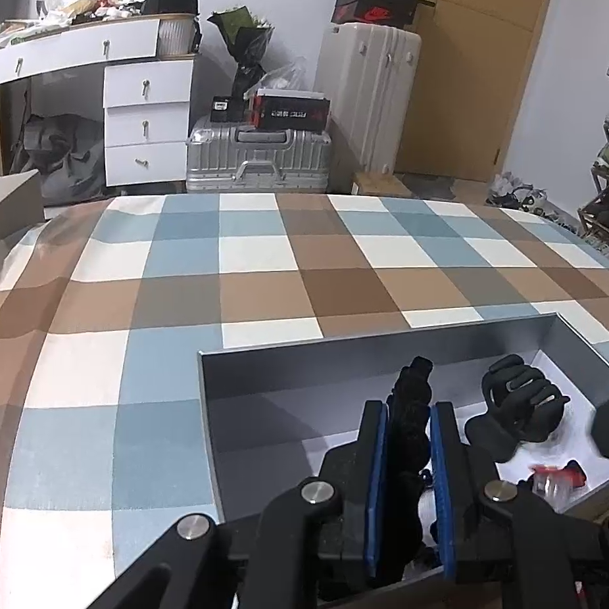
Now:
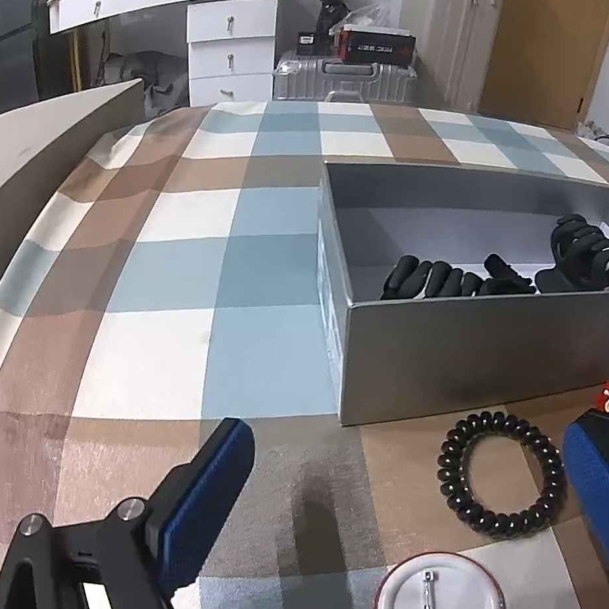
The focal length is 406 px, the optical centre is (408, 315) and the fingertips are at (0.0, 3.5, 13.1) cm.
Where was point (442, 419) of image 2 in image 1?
out of view
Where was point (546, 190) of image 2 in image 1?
[471, 330]
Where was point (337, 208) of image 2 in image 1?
[210, 410]
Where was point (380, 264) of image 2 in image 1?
[283, 440]
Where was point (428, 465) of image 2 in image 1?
out of view
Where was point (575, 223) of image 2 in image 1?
[510, 370]
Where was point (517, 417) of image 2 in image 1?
out of view
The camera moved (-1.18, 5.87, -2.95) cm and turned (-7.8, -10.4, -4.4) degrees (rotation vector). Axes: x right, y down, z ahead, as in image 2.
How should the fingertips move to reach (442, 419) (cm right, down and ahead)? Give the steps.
Same point in image 1: out of view, so can't triangulate
Depth ≈ 16.3 cm
Right of the camera = (x - centre x) * depth / focal length = (442 - 408) * 16.3 / 406 = 1.4 cm
Down from the camera = (y - centre y) * depth / focal length = (419 - 315) * 16.3 / 406 = 4.2 cm
From the fingertips = (right, down, depth) - fingertips = (1.4, 4.2, 16.3) - (0.0, 3.5, 13.1) = (1.4, 0.7, 3.2) cm
Would closing now pinch that exact spot? no
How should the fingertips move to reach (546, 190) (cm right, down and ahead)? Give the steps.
Same point in image 1: (471, 330)
Lens distortion: too large to triangulate
Depth ≈ 21.1 cm
Right of the camera ≈ 7.8 cm
Down from the camera ≈ -7.0 cm
From the fingertips = (right, down, depth) - fingertips = (7.8, -7.0, 21.1) - (0.0, 3.5, 13.1) = (7.8, -10.5, 8.0) cm
Would closing now pinch that exact spot? no
